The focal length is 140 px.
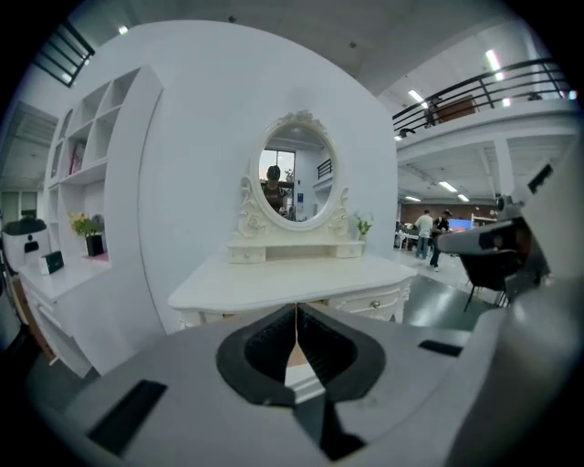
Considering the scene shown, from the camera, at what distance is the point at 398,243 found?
5025 millimetres

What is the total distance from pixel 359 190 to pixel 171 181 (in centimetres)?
117.9

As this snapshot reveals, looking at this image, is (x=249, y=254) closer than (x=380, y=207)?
Yes

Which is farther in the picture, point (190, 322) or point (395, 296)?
point (395, 296)

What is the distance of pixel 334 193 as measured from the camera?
2.654 ft

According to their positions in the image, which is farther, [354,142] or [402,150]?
[402,150]

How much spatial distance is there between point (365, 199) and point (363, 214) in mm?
179

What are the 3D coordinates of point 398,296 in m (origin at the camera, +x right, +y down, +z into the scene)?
(0.476, 0.285, 0.499)

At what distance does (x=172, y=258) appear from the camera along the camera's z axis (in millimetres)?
659

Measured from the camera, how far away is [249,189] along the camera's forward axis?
678 mm

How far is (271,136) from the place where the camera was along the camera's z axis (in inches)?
26.19

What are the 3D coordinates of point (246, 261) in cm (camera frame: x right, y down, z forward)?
(-21.5, 12.7, 61.3)

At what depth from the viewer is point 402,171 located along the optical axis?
3.314m

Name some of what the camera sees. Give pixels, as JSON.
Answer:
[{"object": "oval mirror", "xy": [294, 178]}]

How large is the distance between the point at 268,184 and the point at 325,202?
0.363 metres

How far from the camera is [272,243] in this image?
64.7 centimetres

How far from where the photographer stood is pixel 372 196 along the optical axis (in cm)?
91.5

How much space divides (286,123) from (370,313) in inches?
40.94
